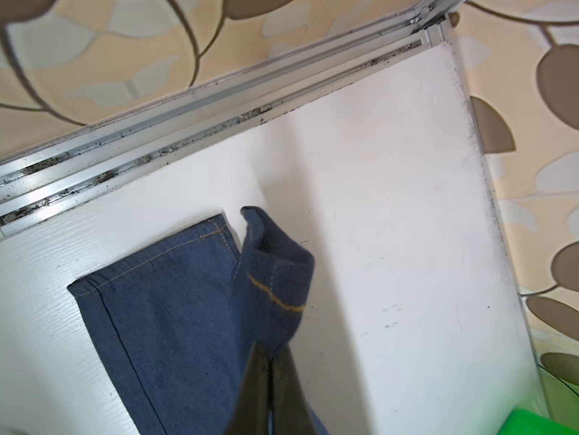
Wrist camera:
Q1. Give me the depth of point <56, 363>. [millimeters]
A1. About 219 mm.

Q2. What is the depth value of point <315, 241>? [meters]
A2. About 0.319 m.

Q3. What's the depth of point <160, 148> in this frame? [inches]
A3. About 10.5 in.

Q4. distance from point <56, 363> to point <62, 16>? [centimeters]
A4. About 27.5 cm.

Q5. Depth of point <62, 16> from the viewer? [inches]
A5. About 5.1 in.

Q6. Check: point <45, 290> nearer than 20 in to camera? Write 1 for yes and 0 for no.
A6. 1

